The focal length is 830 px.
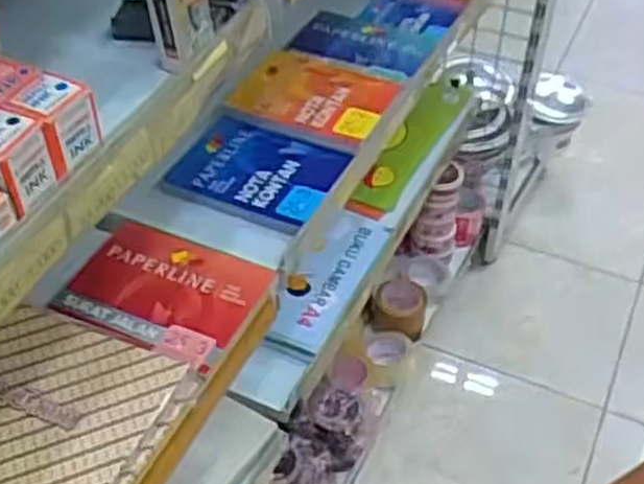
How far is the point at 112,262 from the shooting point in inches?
36.67

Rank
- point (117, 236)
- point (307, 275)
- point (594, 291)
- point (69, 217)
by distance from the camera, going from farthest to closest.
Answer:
1. point (594, 291)
2. point (307, 275)
3. point (117, 236)
4. point (69, 217)

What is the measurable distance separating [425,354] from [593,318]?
45.3 cm

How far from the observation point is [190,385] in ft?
2.723

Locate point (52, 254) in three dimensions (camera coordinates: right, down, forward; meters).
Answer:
(-0.166, 0.008, 0.507)

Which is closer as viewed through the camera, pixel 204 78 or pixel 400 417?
pixel 204 78

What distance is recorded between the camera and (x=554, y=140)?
2020mm

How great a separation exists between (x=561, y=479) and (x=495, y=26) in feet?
2.827

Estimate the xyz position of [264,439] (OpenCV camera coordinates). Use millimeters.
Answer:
(-77, 264, 1100)

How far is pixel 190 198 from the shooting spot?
104.4cm

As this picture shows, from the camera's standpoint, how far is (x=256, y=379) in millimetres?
1189

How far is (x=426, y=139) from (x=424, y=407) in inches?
20.65

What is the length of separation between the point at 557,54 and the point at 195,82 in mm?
2413

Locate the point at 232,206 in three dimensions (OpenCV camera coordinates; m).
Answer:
(-0.112, -0.044, 1.039)

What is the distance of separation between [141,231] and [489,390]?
1016 millimetres

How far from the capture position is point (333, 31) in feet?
4.254

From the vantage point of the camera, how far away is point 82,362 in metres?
0.811

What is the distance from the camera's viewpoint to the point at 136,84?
0.674 meters

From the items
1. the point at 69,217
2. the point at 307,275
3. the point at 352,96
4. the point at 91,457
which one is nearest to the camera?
the point at 69,217

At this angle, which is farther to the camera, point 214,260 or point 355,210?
point 355,210

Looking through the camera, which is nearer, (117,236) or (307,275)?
(117,236)

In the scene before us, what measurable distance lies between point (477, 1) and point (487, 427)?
31.35 inches

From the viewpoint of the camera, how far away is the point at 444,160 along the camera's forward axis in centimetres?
159.9
